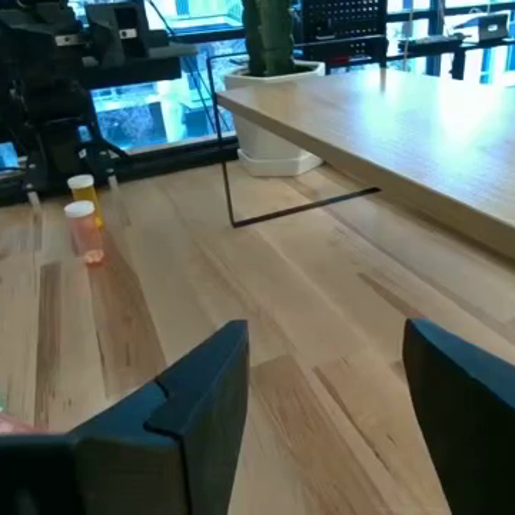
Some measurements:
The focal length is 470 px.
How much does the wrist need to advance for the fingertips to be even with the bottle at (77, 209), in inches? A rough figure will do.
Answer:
Around 13 inches to go.
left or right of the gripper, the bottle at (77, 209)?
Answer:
Left, judging by the image.
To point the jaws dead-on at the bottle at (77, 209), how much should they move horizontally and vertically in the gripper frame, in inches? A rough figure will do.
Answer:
You'd move 8 inches left and 2 inches down.
